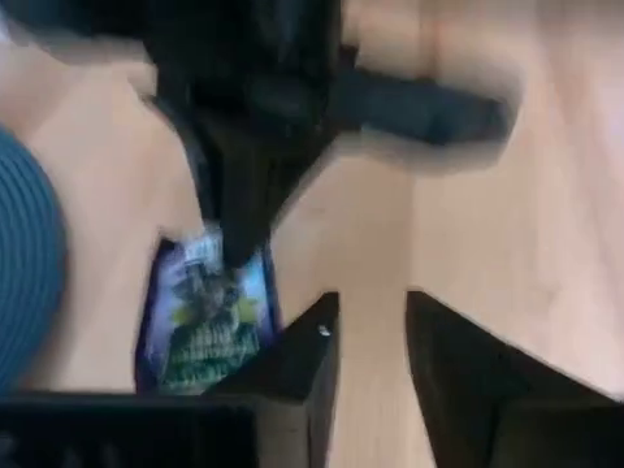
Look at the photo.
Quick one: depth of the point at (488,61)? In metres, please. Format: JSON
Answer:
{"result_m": 0.302}
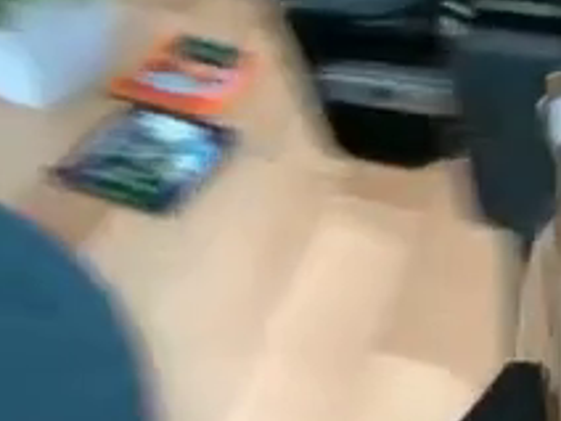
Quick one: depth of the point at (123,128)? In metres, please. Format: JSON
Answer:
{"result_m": 0.482}
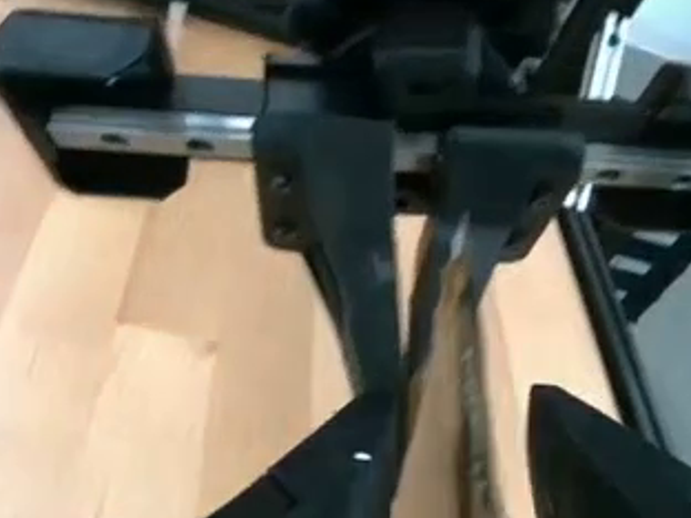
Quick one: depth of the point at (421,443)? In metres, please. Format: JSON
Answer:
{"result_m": 0.136}
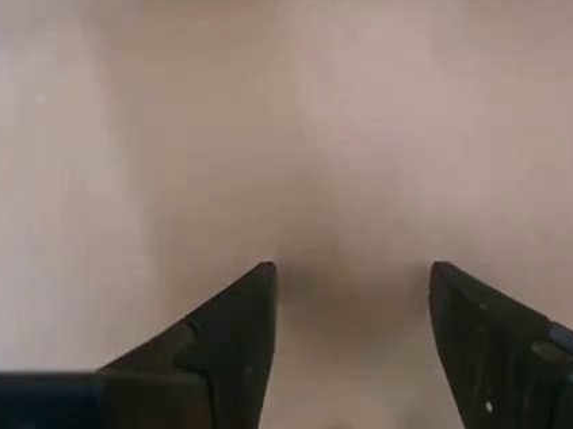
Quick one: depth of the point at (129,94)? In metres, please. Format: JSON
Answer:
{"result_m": 0.113}
